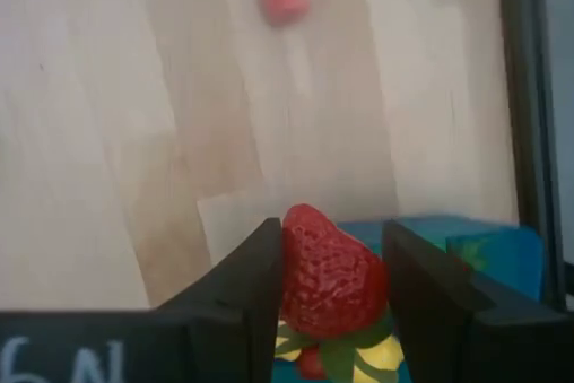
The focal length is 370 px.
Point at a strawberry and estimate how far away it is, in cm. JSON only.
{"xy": [335, 271], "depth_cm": 9.3}
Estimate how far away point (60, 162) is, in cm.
23.4
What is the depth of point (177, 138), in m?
0.24
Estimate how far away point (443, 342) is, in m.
0.07
